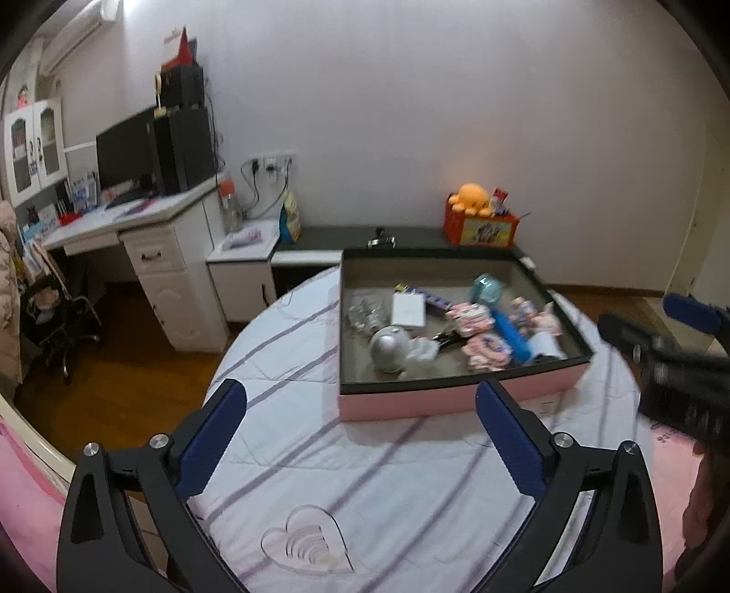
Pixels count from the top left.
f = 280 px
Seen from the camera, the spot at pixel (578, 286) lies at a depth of 158.4 cm.
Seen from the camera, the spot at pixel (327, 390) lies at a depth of 26.9 cm.
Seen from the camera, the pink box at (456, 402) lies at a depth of 23.2 cm.
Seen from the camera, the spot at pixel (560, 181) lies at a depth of 117.2 cm.
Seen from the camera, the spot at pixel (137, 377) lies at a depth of 104.0 cm.
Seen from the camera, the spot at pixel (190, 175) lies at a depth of 93.8 cm.
